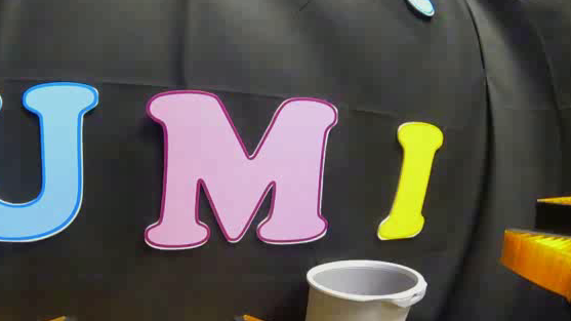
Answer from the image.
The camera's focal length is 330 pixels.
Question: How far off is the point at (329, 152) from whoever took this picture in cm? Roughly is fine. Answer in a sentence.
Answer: It's 61 centimetres away.

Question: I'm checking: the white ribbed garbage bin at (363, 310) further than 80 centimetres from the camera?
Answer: Nope.

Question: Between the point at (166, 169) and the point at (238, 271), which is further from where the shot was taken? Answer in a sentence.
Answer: I think the point at (238, 271).

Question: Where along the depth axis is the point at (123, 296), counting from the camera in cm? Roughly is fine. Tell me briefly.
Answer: 47 centimetres.

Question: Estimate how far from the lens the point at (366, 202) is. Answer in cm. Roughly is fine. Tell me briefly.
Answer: 65 centimetres, roughly.

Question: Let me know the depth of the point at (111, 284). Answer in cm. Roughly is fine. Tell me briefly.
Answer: Around 46 centimetres.

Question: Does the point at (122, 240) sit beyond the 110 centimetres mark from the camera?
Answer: Nope.

